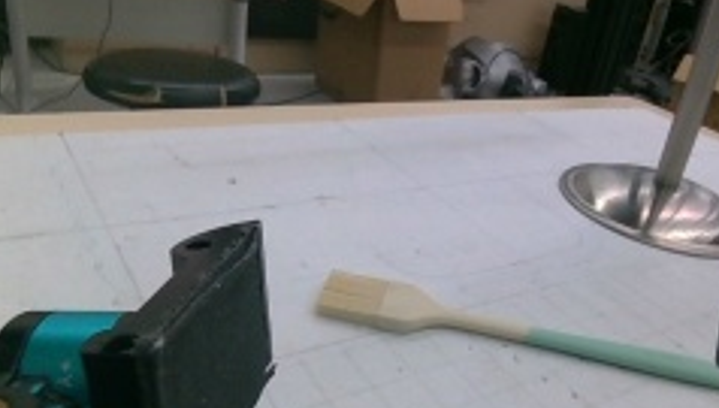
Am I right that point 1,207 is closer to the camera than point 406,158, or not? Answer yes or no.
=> yes
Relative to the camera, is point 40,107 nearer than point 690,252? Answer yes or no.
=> no
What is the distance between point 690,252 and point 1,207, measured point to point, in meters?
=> Going straight from point 690,252 to point 1,207 covers 0.40 m.
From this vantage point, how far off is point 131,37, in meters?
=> Looking through the camera, point 131,37 is about 1.98 m away.
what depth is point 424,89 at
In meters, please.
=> The camera's distance to point 424,89 comes out to 2.48 m.
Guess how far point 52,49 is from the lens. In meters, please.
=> The picture puts point 52,49 at a depth of 2.00 m.
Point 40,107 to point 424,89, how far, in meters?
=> Going straight from point 40,107 to point 424,89 covers 1.27 m.
